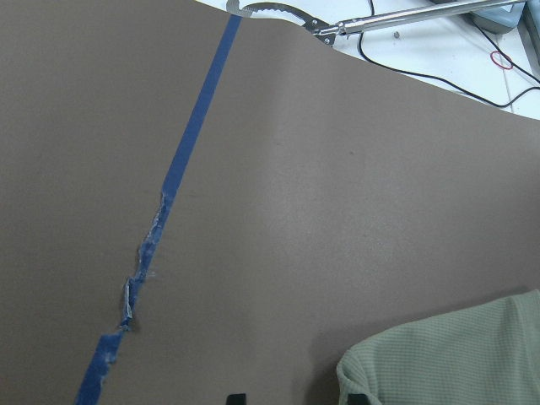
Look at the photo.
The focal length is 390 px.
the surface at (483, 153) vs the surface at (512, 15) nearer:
The surface at (483, 153)
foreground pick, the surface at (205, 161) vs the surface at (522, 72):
The surface at (205, 161)
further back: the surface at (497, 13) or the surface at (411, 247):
The surface at (497, 13)
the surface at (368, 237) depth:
27.2 centimeters
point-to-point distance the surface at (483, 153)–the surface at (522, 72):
40.5 centimeters
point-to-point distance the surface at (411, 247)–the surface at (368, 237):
3.3 centimeters
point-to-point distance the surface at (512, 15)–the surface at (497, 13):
3.3 centimeters
